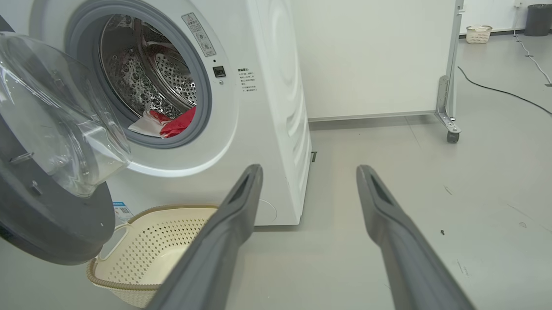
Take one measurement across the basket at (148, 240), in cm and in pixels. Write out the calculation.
Real size ~ 24.6 cm
Edge pixels: (112, 291), (174, 205)
Size in the image = sqrt((174 - 112)**2 + (291 - 205)**2) = 106 px
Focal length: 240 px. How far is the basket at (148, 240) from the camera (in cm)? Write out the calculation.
Distance from the camera = focal length * real size / size in the image = 240 * 24.6 / 106 = 55.7 cm
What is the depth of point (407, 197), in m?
0.783
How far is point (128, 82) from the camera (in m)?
0.690
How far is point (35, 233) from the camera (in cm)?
26.4
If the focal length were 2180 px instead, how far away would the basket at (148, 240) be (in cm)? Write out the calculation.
Distance from the camera = focal length * real size / size in the image = 2180 * 24.6 / 106 = 505.9 cm
